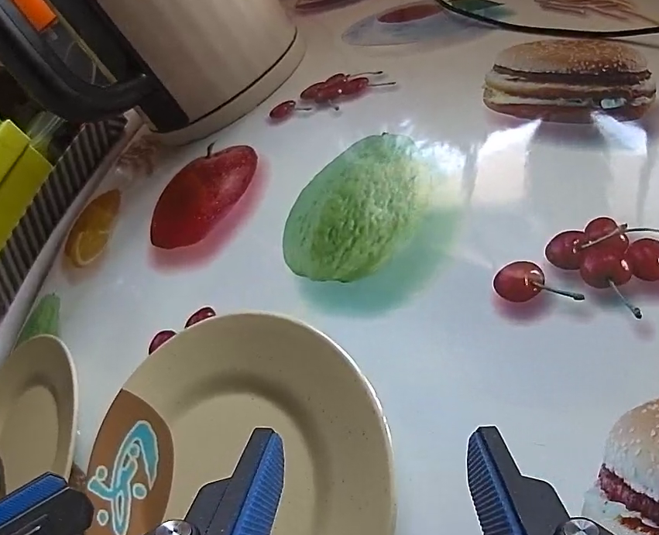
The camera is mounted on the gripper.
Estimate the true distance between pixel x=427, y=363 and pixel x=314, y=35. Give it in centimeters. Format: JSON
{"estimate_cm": 30.5}
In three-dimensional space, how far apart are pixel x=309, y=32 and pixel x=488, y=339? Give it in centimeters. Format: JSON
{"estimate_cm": 31.6}
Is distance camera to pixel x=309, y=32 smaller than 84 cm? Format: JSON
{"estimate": true}
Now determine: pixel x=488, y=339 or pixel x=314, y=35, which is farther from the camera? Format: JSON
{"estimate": "pixel x=314, y=35"}
